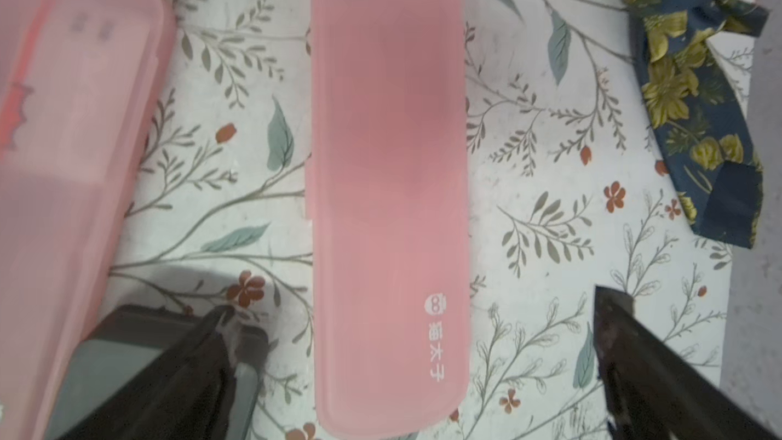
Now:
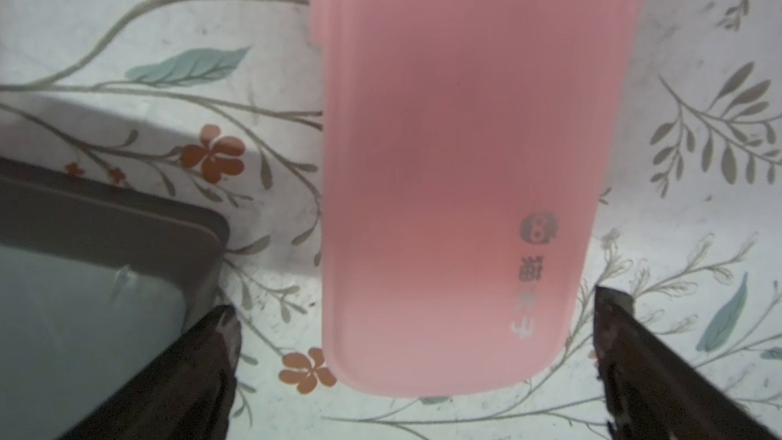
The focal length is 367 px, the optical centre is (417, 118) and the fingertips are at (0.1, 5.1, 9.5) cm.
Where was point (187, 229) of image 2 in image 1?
[233, 336]
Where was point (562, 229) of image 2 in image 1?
[450, 302]
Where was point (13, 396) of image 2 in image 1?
out of view
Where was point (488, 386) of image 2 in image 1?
[425, 422]
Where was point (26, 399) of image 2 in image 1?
out of view
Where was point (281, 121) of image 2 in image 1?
[286, 263]
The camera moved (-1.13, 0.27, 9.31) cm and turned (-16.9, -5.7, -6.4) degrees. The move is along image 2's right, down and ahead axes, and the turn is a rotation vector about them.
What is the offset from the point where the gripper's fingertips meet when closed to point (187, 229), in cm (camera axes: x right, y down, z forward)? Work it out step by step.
Same point in image 1: (233, 336)
Lens distortion: small
Without the rotation = (233, 336) rotated by (16.9, 5.7, 6.4) degrees = (279, 187)
Disparity in x = 279 - 187 = 92 px
Pixels from centre = 279 - 417 = -138 px
Depth = (focal length * move right - pixels from centre * move ahead) / disparity = (367 * (-1.13) - (-138) * 9.31) / 92 = (-414.71 - (-1284.78)) / 92 = 870.07 / 92 = 9.5 cm
Right of the camera ≈ -6.0 cm
Down from the camera ≈ 2.6 cm
From the fingertips = (right, down, depth) - fingertips = (-6.0, 2.6, 9.5) - (0.1, 5.1, 9.5) = (-6.1, -2.5, 0.0) cm
Between the fingers? no
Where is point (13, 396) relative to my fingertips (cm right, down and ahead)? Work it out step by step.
Same point in image 1: out of view, so can't triangulate
Depth ≈ 8.5 cm
Right of the camera ≈ -9.4 cm
Down from the camera ≈ 6.0 cm
From the fingertips = (right, down, depth) - fingertips = (-9.4, 6.0, 8.5) - (0.1, 5.1, 9.5) = (-9.5, 0.9, -1.0) cm
Between the fingers? no
